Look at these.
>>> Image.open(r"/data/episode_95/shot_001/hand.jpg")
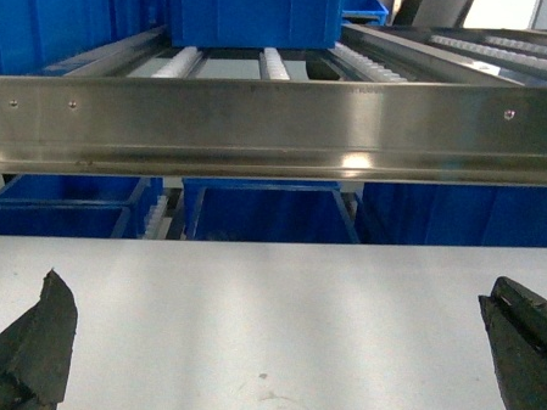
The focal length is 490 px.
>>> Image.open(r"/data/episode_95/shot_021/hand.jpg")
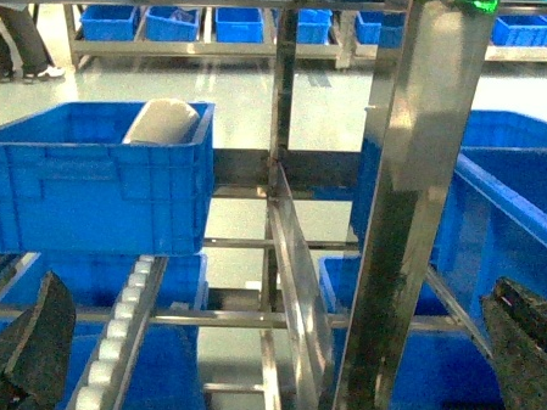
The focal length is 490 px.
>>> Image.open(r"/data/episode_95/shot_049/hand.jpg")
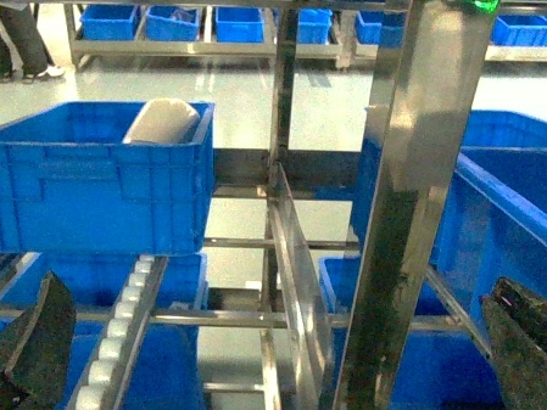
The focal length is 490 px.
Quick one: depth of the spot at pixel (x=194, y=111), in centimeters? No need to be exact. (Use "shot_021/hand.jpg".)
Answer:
94 cm
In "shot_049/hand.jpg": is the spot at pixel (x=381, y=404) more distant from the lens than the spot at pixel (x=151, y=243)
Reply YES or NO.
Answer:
NO
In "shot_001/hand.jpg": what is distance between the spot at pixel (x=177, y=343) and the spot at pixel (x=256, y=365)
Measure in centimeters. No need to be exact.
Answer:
7 cm
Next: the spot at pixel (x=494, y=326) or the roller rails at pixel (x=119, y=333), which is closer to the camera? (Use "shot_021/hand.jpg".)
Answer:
the spot at pixel (x=494, y=326)
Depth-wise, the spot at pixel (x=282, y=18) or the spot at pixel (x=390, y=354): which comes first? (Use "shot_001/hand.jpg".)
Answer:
the spot at pixel (x=390, y=354)
